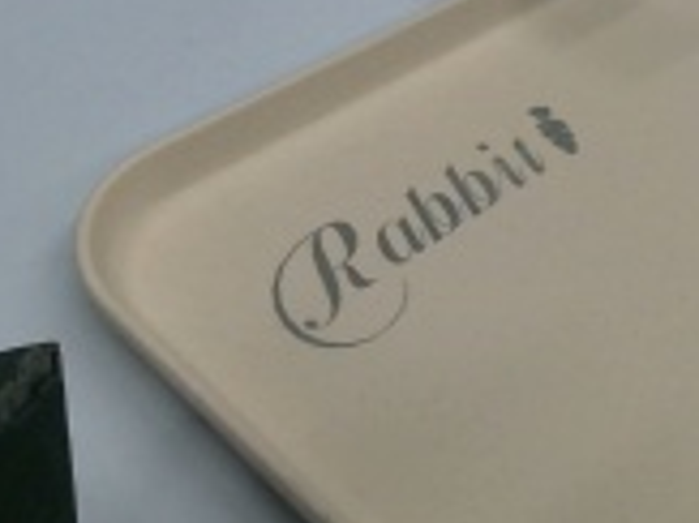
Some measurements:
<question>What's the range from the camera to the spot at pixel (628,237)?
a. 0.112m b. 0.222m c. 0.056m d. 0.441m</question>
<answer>b</answer>
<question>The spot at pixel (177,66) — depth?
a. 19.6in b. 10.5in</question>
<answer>b</answer>
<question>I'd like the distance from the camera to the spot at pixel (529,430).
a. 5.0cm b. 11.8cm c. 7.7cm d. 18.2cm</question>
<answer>d</answer>
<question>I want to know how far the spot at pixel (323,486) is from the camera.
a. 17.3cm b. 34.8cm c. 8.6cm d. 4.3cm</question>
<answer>a</answer>
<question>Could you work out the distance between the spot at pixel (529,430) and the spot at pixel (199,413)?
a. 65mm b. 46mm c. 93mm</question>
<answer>a</answer>
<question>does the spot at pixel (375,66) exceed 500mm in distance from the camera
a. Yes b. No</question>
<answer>b</answer>
